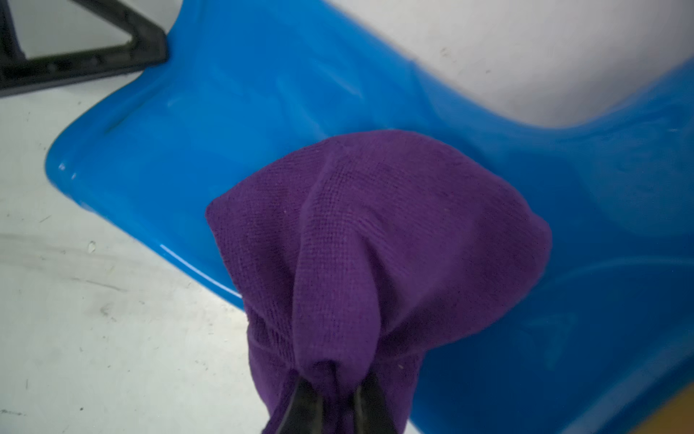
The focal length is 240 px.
Q: Is the camera more than 11 cm away from pixel x=453, y=29?
1) No
2) Yes
A: 2
Q: Distance from pixel x=121, y=264 to pixel x=453, y=29?
1) 12.4 cm
2) 24.0 cm
3) 46.2 cm
A: 2
Q: For this image, determine the depth of pixel x=67, y=419.
1) 14.9 cm
2) 8.1 cm
A: 1
Q: For this image, determine the depth of pixel x=278, y=81.
1) 13.1 cm
2) 21.6 cm
A: 1
Q: Is the gap between the camera and pixel x=320, y=373 smaller than 3 cm?
1) Yes
2) No
A: 2
